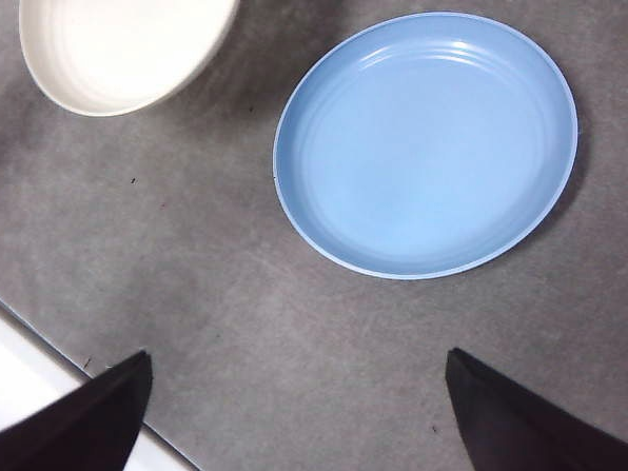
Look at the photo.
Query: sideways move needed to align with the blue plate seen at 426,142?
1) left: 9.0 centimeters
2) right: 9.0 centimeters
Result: 2
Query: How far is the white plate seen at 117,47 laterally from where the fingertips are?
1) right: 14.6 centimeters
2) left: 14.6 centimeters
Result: 2
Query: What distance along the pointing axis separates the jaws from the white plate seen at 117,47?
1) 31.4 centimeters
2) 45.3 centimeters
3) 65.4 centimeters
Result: 1
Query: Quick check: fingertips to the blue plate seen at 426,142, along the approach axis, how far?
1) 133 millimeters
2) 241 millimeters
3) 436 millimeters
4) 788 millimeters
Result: 2
